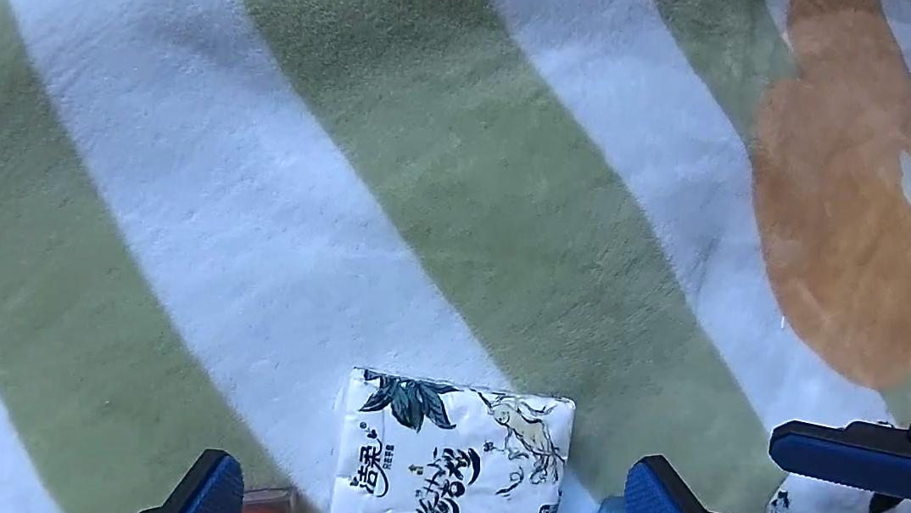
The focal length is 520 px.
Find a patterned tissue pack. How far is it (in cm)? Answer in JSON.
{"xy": [441, 466], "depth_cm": 13.7}
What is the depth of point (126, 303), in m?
0.14
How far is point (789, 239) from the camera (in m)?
0.18
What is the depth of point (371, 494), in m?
0.14
